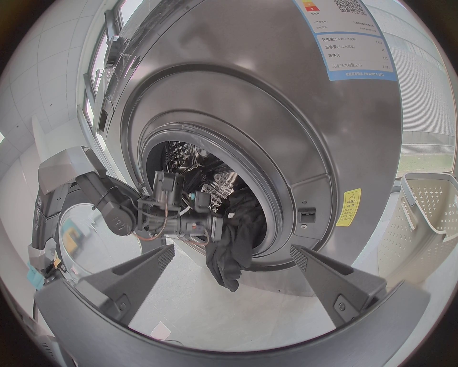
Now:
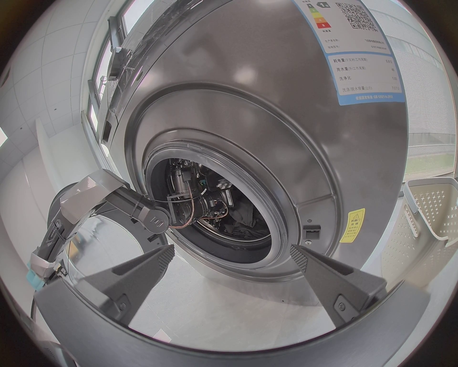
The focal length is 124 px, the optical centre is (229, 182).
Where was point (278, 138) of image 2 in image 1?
[271, 115]
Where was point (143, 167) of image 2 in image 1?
[138, 153]
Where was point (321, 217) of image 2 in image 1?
[317, 198]
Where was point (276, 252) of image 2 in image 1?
[272, 238]
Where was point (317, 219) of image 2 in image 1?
[313, 201]
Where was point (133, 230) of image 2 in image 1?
hidden
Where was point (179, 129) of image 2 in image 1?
[174, 112]
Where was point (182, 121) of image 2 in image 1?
[177, 103]
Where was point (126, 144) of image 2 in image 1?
[121, 131]
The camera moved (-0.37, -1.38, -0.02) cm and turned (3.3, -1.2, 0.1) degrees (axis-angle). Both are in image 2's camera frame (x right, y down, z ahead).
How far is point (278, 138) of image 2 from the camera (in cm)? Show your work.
Same point in image 1: (271, 115)
Lens distortion: too large to triangulate
Depth ≈ 9.5 cm
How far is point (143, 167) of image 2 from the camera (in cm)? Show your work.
Same point in image 1: (138, 153)
Lens distortion: too large to triangulate
Depth ≈ 23.2 cm
